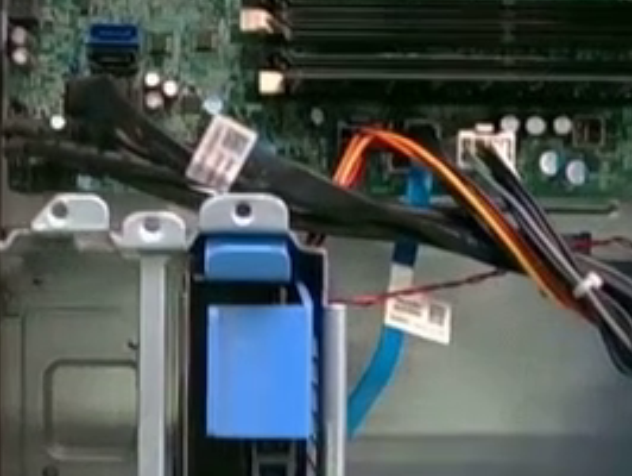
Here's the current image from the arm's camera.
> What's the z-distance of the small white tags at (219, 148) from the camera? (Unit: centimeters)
About 25 centimeters.
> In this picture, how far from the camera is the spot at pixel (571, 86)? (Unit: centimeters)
About 33 centimeters.
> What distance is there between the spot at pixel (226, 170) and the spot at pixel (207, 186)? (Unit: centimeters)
About 1 centimeter.
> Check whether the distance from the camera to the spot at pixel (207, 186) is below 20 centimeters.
No.
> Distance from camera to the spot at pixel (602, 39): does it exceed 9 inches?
Yes.
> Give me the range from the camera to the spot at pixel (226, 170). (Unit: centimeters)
About 26 centimeters.
